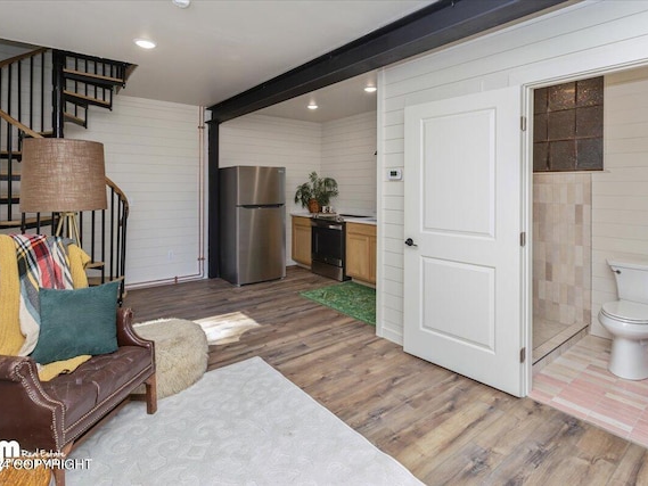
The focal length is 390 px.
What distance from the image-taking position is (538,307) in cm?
386

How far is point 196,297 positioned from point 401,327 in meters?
2.75

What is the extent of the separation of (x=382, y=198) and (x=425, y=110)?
871 mm

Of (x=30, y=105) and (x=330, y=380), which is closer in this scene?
(x=330, y=380)

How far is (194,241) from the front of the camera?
5882 millimetres

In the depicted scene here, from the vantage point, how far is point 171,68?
13.0 ft

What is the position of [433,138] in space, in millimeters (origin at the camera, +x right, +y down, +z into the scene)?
(803, -769, 2846)

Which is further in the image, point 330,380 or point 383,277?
point 383,277

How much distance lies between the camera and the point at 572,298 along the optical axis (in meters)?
3.59

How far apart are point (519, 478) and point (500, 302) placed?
41.8 inches

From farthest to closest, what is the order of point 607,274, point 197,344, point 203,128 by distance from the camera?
1. point 203,128
2. point 607,274
3. point 197,344

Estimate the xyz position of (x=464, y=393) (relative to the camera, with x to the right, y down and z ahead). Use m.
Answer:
(0.93, 0.99, 2.56)

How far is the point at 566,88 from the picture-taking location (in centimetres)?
342

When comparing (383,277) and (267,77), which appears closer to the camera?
(383,277)

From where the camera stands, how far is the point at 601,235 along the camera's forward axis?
3.37 m

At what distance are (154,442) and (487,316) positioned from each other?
214cm

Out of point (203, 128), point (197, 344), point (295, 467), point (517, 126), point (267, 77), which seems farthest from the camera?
point (203, 128)

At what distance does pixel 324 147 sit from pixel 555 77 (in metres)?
5.02

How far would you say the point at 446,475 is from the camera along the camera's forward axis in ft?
5.99

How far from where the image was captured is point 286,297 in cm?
490

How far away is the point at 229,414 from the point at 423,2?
9.31 ft

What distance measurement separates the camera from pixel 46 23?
9.65 feet

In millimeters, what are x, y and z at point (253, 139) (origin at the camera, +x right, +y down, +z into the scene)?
(-1137, -1673, 6316)
